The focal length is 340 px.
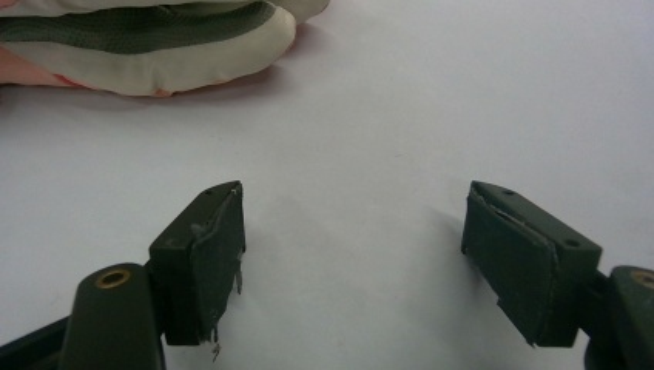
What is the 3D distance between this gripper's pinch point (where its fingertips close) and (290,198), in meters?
0.03

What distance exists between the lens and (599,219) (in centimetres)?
13.1

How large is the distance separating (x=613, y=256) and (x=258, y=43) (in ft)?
0.53

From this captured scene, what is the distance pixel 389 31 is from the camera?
183 mm

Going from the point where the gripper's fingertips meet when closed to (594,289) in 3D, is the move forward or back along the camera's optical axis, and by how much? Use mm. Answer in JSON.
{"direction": "back", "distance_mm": 49}

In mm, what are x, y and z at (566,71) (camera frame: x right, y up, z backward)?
(125, 59, -173)

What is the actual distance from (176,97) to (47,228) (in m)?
0.07

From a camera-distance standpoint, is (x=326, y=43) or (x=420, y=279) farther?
(x=326, y=43)

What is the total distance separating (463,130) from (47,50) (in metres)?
0.18

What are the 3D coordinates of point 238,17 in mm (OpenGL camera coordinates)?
(-37, 69, -139)

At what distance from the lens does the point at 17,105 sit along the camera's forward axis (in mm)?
151

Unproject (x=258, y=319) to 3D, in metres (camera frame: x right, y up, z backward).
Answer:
(-0.022, -0.044, -0.109)

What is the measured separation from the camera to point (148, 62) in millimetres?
142

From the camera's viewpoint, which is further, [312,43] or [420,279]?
[312,43]

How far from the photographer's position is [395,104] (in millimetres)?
160

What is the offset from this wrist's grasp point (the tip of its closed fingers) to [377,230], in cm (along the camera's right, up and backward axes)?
(1.0, -1.1, -1.3)

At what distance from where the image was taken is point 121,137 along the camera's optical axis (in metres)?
0.14

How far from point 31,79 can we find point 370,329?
0.588 feet

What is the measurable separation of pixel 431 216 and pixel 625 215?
7.9 centimetres

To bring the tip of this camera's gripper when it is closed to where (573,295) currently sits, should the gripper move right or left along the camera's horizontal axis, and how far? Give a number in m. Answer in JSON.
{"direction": "right", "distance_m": 0.039}

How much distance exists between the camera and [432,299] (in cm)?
11.4

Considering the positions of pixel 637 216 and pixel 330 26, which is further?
pixel 330 26

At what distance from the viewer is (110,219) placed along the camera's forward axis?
126mm

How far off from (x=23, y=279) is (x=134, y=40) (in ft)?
0.32

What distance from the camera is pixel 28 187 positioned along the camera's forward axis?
0.431ft
